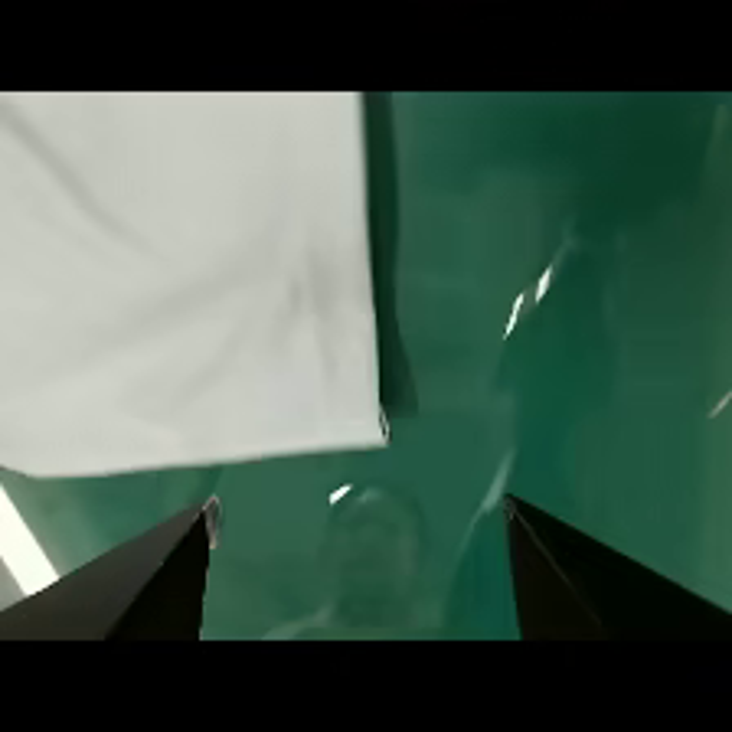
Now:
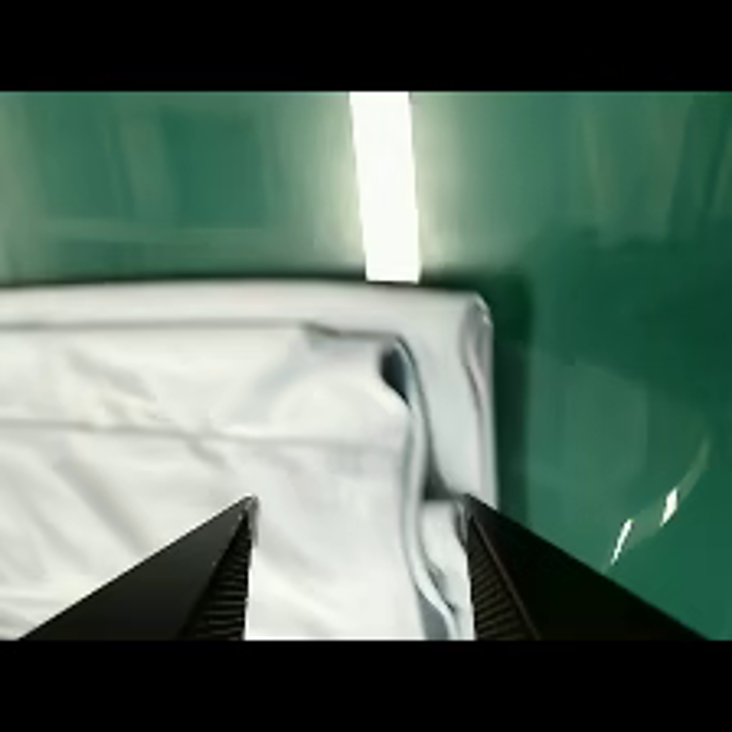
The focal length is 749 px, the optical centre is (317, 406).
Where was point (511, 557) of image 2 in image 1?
on the gripper
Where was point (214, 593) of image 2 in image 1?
on the gripper
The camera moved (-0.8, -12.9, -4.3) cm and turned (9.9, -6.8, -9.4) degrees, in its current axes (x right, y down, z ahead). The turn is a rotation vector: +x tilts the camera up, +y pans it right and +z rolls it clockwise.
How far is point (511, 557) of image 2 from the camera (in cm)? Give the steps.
Match in image 1: it moves with the camera, so can't triangulate
Depth ≈ 14.5 cm
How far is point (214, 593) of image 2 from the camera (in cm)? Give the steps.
Match in image 1: it moves with the camera, so can't triangulate
Depth ≈ 13.4 cm
